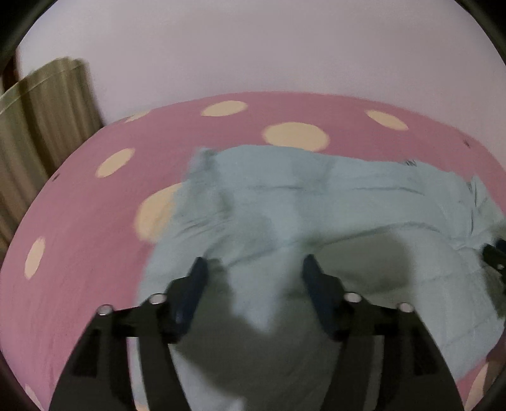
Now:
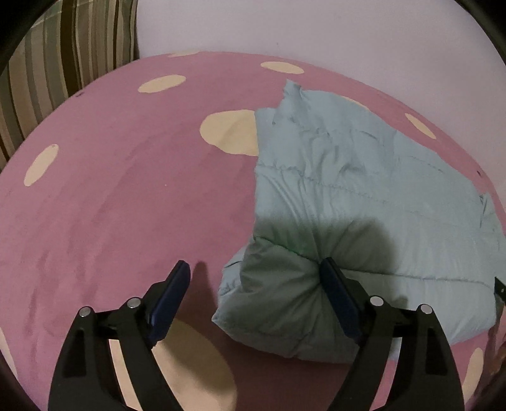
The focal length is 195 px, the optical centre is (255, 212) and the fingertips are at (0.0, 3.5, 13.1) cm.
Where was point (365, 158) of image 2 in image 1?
[274, 225]
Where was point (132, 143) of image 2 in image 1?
[91, 242]
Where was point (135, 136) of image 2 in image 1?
[92, 234]
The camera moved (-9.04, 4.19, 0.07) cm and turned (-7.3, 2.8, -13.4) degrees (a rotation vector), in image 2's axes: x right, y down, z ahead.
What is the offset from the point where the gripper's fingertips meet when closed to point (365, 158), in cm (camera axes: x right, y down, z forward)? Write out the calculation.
Match in image 1: (274, 225)
Lens distortion: too large to triangulate
Depth ≈ 16.3 cm
Right of the camera ≈ 10.7 cm
Down from the camera ≈ -5.2 cm
From the fingertips = (right, down, depth) − fingertips = (10.7, -5.2, 16.3) − (0.0, 3.5, 13.1) = (10.7, -8.7, 3.2) cm
Between the fingers? no
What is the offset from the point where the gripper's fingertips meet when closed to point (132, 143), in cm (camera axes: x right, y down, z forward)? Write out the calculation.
Match in image 1: (91, 242)
Lens distortion: too large to triangulate
Depth ≈ 17.9 cm
Right of the camera ≈ -13.9 cm
Down from the camera ≈ -7.8 cm
From the fingertips = (right, down, depth) − fingertips = (-13.9, -7.8, 17.9) − (0.0, 3.5, 13.1) = (-13.9, -11.3, 4.8) cm
Between the fingers? no
